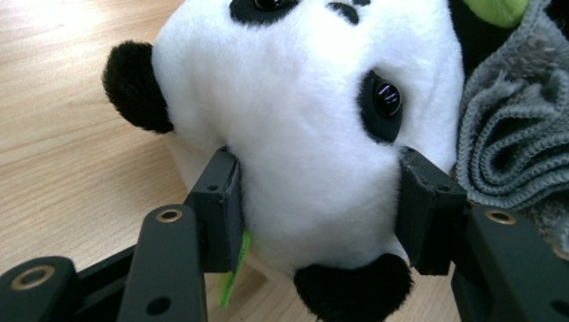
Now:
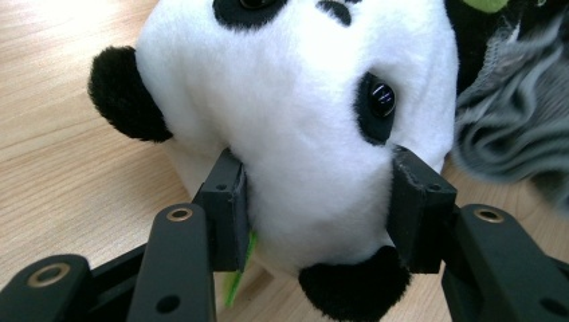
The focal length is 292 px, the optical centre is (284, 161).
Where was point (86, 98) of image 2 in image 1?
[74, 107]
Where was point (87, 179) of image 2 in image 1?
[73, 191]
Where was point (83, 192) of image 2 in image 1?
[68, 205]
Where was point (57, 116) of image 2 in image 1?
[42, 125]
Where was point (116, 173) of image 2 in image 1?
[103, 186]
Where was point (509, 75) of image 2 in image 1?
moved
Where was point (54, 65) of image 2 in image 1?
[41, 72]
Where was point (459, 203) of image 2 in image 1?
hidden
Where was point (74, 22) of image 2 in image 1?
[63, 28]
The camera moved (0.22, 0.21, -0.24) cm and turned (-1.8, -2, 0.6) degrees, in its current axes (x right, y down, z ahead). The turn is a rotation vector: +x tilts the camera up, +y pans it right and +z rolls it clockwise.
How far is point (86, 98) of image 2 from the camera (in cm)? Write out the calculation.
Same point in image 1: (74, 107)
Lens distortion: small
With the camera's turn undone = (74, 107) rotated by (1.8, 2, -0.6) degrees = (87, 101)
Parallax in y = 101 - 98 = 3 px, too small to triangulate
Depth ≈ 15.4 cm
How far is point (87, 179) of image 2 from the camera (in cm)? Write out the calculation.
Same point in image 1: (73, 191)
Lens distortion: small
With the camera's turn undone = (73, 191) rotated by (1.8, 2, -0.6) degrees = (89, 183)
Parallax in y = 183 - 179 = 4 px, too small to triangulate
Depth ≈ 13.5 cm
